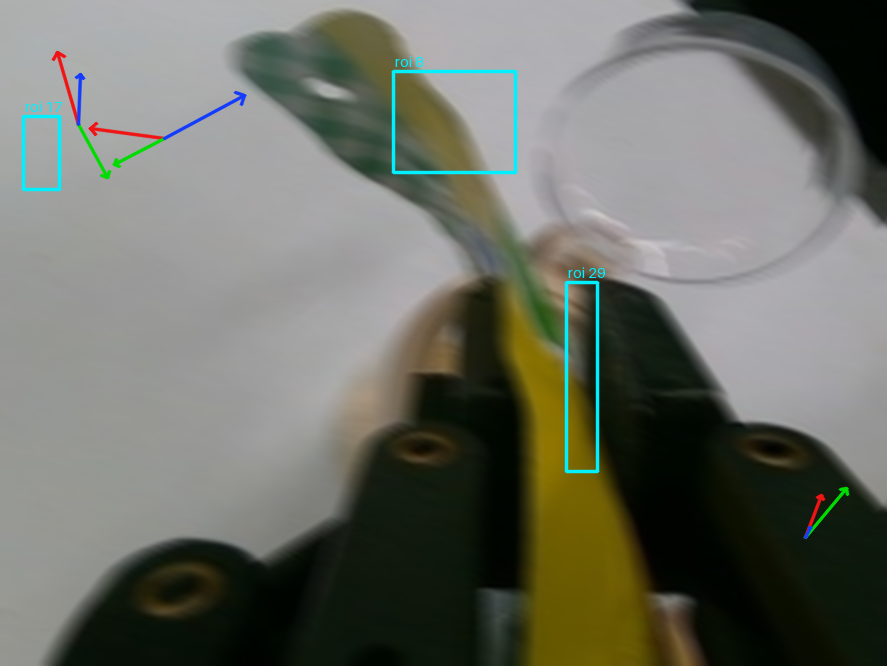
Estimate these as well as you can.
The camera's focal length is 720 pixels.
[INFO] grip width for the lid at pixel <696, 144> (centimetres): 8.0
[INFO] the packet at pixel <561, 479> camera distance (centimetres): 8.0
